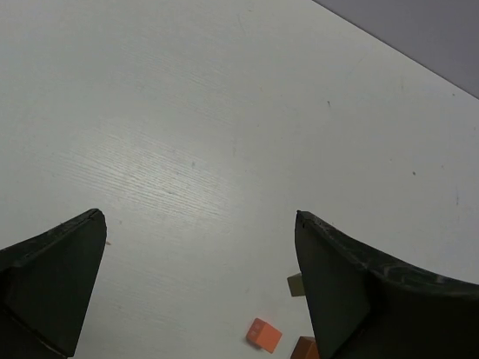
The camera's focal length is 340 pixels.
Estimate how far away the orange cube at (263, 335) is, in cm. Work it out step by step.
Real size: about 3.8 cm
Endpoints: (250, 328), (277, 343)
Apparent size = sqrt((277 - 250)^2 + (343 - 328)^2) = 31 px
Distance from the camera = focal length * real size / apparent size = 340 * 3.8 / 31 = 41.7 cm
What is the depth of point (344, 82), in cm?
58.2
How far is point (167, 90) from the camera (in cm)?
47.9
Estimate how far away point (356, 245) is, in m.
0.102
